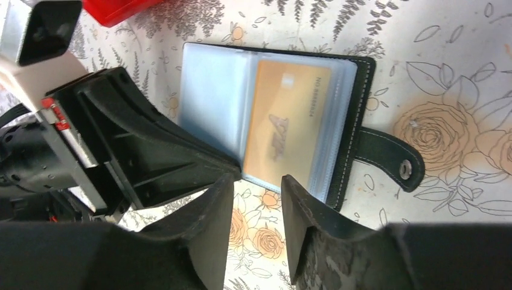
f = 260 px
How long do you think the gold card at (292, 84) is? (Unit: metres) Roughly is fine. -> about 0.09m
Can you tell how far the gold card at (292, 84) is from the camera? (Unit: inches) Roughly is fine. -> about 7in
